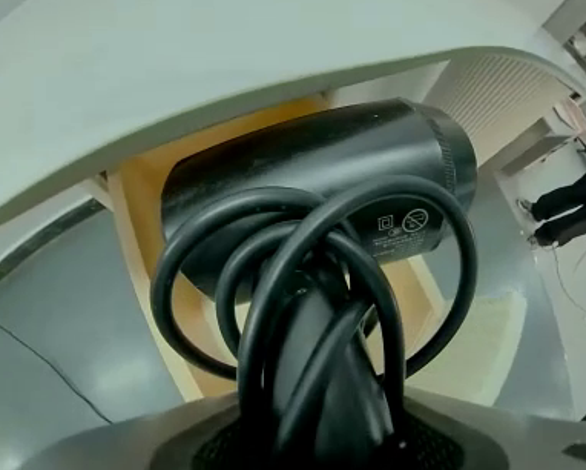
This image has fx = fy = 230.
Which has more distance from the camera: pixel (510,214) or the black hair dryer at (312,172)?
Pixel (510,214)
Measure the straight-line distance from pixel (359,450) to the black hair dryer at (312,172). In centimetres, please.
10.8 centimetres
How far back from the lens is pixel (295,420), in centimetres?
6.0 centimetres
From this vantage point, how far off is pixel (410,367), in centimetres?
9.3 centimetres
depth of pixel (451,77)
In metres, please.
0.477 metres
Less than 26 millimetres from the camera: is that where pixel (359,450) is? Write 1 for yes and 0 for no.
0
